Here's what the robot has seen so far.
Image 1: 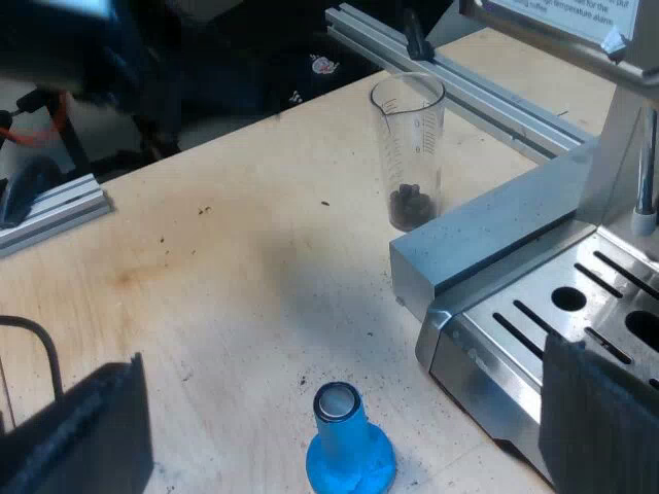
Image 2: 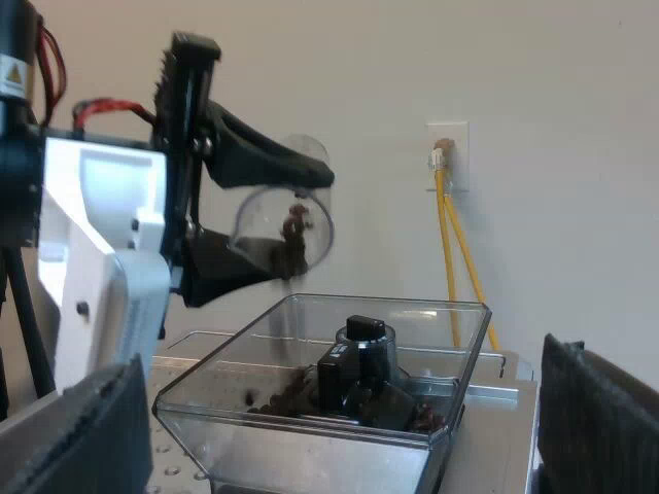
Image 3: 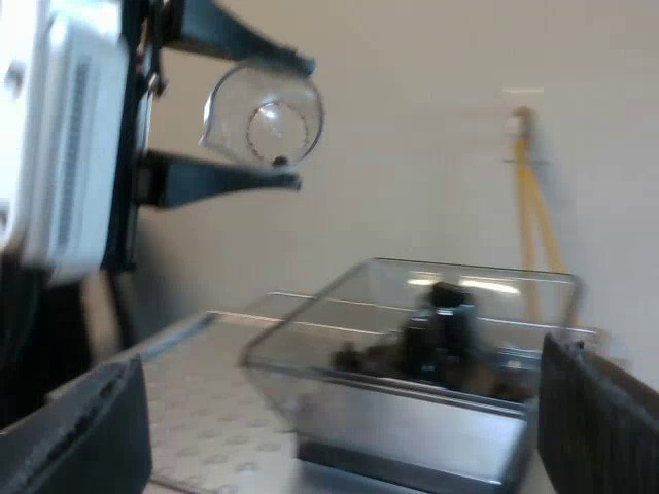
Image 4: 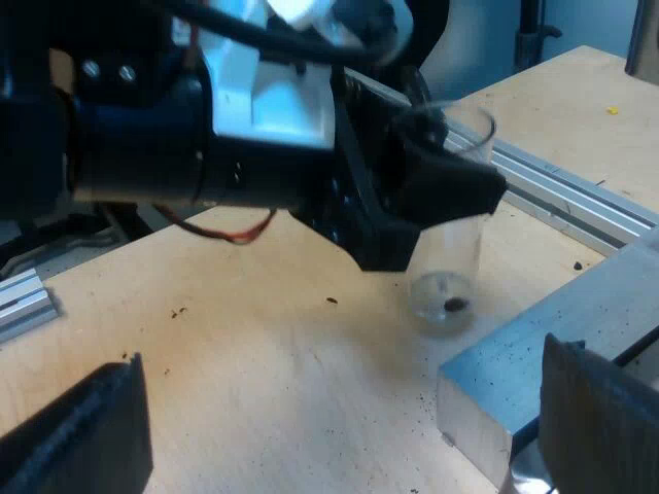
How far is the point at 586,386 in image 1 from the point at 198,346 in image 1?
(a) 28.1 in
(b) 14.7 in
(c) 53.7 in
(b) 14.7 in
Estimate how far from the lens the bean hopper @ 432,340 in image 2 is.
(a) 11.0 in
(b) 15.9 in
(b) 15.9 in
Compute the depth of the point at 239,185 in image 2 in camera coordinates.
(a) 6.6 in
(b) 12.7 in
(b) 12.7 in
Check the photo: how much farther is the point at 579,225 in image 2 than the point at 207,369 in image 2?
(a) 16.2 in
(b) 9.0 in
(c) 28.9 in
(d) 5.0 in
(c) 28.9 in
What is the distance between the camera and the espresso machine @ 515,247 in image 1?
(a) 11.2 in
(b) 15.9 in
(b) 15.9 in
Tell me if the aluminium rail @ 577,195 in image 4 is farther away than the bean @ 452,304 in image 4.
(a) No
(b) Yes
(b) Yes
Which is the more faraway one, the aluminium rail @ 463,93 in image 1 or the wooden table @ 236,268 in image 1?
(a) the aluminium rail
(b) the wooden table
(a) the aluminium rail
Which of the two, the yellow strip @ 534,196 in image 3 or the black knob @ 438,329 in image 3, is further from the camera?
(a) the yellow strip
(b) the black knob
(a) the yellow strip
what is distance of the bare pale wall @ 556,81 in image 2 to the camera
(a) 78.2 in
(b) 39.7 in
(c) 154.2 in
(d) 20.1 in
(b) 39.7 in
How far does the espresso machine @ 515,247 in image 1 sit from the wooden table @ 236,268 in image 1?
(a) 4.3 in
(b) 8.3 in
(b) 8.3 in
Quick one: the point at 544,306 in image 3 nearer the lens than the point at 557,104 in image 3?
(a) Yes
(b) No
(a) Yes
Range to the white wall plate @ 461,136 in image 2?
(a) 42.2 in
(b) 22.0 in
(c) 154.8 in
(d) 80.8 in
(a) 42.2 in
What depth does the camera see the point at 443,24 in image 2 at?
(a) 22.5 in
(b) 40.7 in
(b) 40.7 in
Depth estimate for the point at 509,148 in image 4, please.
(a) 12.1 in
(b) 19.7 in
(b) 19.7 in
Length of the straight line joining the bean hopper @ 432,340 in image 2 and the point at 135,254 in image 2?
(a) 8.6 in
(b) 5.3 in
(a) 8.6 in
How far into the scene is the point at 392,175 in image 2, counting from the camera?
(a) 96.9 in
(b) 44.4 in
(b) 44.4 in
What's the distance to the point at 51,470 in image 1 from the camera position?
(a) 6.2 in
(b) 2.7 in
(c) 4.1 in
(b) 2.7 in
